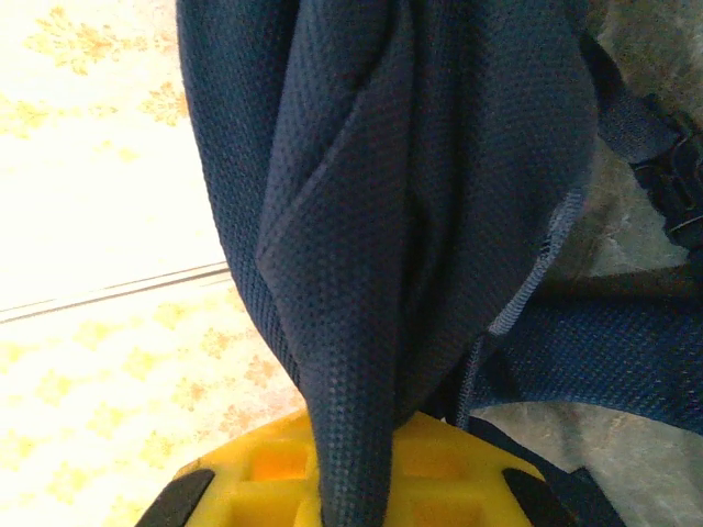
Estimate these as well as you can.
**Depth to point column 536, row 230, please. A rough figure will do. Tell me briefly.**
About 3 inches.

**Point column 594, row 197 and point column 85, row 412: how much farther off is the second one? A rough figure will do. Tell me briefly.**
by 18 inches

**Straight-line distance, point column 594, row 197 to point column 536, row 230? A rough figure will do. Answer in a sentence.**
It's about 6 inches.

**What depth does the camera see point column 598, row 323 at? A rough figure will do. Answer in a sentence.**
Point column 598, row 323 sits about 8 inches away.

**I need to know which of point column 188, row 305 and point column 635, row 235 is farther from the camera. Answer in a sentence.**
Point column 188, row 305 is the farther one.

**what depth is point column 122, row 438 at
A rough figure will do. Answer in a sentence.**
I'd estimate 26 inches.

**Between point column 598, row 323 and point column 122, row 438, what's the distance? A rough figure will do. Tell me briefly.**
Around 28 inches, point to point.

